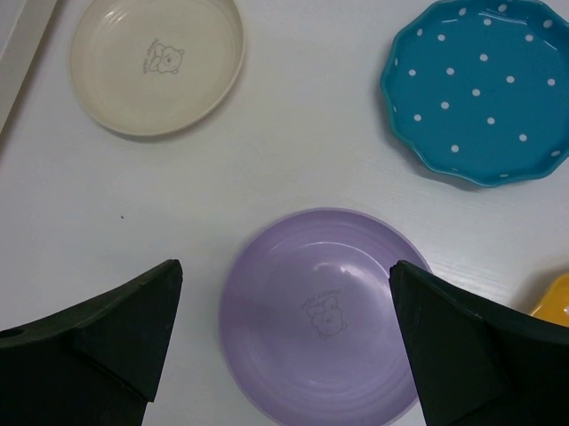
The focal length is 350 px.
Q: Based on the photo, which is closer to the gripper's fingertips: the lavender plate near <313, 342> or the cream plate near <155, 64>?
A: the lavender plate
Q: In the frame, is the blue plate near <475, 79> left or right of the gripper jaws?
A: right
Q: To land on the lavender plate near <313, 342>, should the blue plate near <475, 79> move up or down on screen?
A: down
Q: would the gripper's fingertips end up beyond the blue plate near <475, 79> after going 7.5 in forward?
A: no
